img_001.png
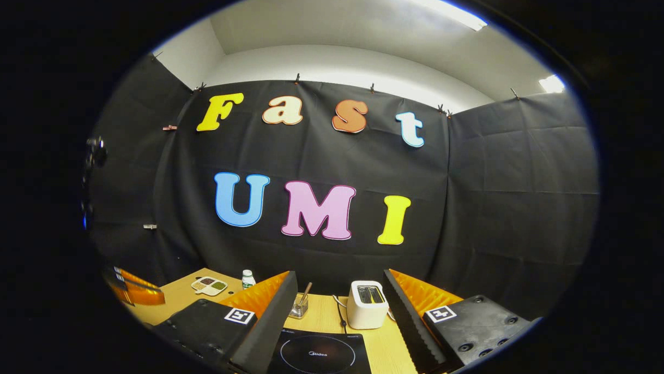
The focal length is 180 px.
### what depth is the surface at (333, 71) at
1116 mm

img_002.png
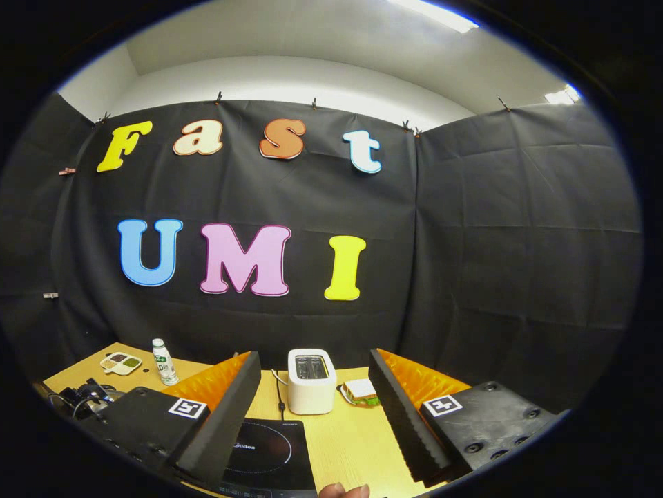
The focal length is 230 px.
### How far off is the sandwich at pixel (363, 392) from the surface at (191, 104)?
1600 mm

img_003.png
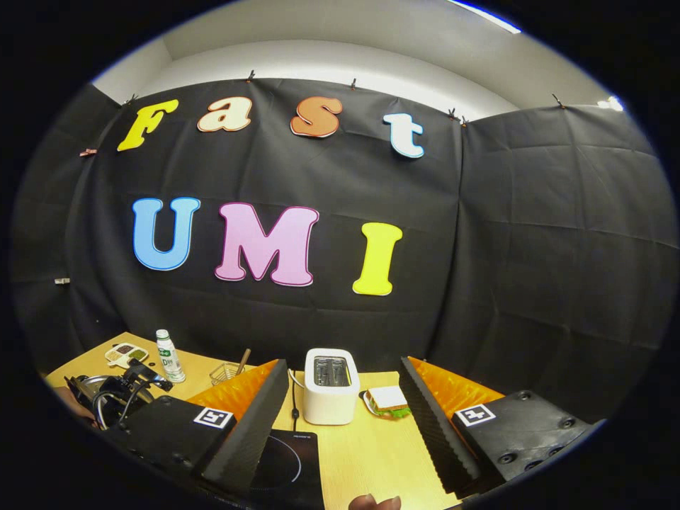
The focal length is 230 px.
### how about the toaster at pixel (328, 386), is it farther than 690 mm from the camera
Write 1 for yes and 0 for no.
0

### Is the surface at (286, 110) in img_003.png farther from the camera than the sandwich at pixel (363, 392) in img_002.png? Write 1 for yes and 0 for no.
1

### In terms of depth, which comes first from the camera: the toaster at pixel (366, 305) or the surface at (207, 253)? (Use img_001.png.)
the toaster at pixel (366, 305)

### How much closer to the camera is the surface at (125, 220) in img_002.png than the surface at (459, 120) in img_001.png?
372 mm

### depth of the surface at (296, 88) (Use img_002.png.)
1034 mm

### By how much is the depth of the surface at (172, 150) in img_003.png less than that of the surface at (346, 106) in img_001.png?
353 mm

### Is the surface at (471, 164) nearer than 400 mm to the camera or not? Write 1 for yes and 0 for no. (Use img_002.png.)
0

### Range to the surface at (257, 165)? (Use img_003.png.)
772 mm

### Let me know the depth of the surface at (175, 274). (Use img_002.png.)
748 mm

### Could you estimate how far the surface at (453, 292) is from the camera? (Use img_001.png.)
668 mm

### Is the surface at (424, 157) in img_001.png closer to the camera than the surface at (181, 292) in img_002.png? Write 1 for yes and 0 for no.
0

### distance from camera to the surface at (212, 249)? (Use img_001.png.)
785 mm

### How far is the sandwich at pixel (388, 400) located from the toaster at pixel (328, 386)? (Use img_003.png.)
201 mm

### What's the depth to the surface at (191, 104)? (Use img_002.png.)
754 mm

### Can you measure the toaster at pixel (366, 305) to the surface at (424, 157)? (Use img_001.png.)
998 mm

